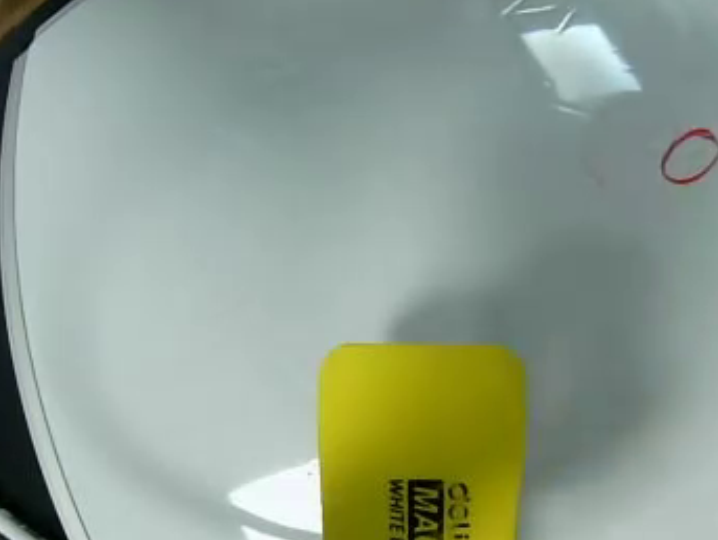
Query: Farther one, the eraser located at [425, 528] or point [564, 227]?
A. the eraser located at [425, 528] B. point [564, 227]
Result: B. point [564, 227]
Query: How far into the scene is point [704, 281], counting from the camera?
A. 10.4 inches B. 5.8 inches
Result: B. 5.8 inches
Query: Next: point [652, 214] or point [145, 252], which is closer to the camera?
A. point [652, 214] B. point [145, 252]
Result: A. point [652, 214]
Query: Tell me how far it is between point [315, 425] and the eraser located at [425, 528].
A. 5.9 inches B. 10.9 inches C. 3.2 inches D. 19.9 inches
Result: C. 3.2 inches
